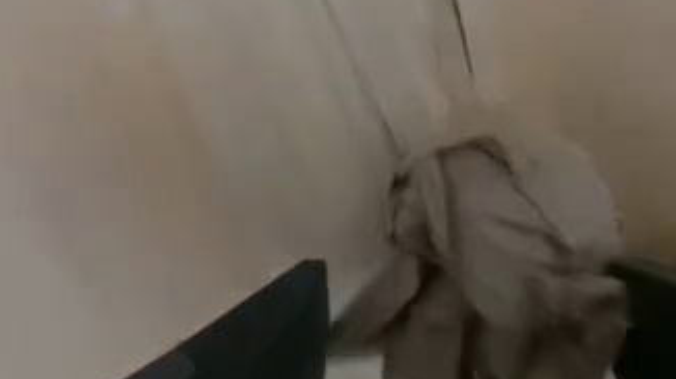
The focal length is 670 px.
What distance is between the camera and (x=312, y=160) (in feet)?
0.399

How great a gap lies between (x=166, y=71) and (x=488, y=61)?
54mm

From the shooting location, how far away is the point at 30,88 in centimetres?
11.4

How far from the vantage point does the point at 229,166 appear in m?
0.122

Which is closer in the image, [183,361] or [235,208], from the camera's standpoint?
[183,361]

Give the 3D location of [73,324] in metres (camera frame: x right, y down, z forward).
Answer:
(-0.051, 0.026, 0.135)

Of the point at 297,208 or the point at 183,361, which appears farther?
the point at 297,208

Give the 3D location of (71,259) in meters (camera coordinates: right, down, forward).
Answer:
(-0.049, 0.013, 0.129)

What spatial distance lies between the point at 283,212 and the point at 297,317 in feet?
0.132

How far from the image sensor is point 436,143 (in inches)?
4.77

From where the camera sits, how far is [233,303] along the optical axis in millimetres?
135

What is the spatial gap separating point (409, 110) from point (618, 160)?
0.138ft

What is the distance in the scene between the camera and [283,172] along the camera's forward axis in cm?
12.3

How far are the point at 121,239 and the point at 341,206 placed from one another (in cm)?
4.1

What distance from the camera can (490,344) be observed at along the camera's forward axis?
0.106 metres

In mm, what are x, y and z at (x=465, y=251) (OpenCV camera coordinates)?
(21, 10, 107)

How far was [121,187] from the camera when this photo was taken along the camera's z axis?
12.3cm

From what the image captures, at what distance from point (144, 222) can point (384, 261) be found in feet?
0.147

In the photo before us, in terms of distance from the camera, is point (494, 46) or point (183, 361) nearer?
point (183, 361)

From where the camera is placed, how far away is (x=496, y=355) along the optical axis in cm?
10.5

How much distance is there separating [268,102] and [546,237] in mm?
52
